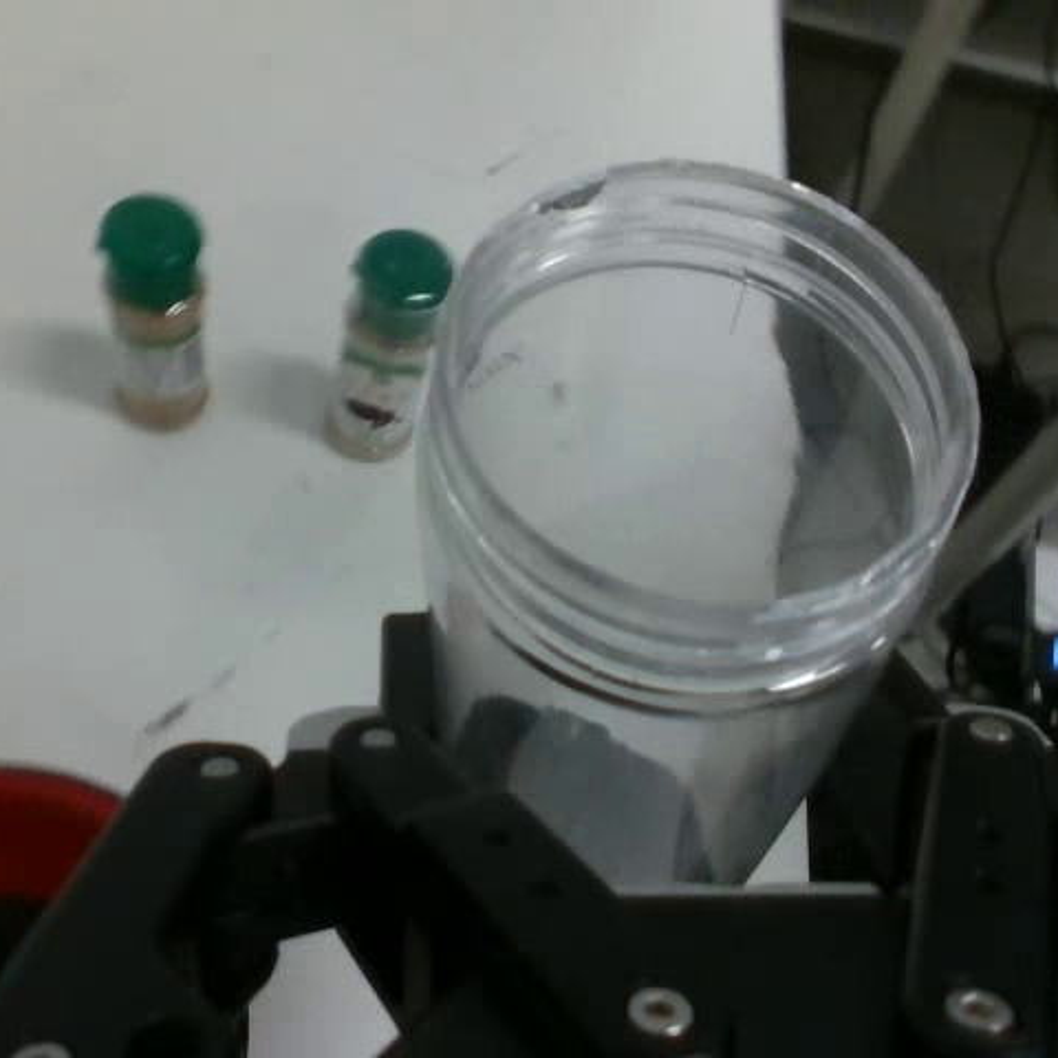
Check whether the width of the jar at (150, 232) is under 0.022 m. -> No
